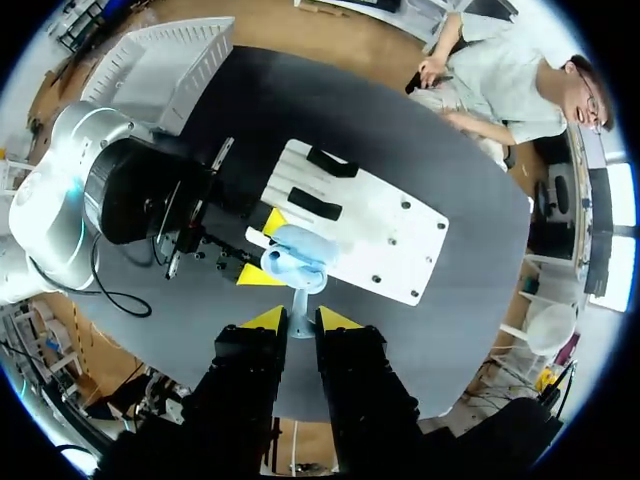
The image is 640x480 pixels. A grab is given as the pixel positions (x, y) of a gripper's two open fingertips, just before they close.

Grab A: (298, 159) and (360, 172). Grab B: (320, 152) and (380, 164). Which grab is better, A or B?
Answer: A

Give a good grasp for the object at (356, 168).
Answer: [[324, 179], [335, 153]]

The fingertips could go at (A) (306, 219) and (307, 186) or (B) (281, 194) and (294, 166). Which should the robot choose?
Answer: A

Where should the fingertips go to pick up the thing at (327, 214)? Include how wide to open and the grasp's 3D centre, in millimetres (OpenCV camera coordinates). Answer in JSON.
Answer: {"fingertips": [[306, 219], [319, 191]], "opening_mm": 42, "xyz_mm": [6, -38, 283]}

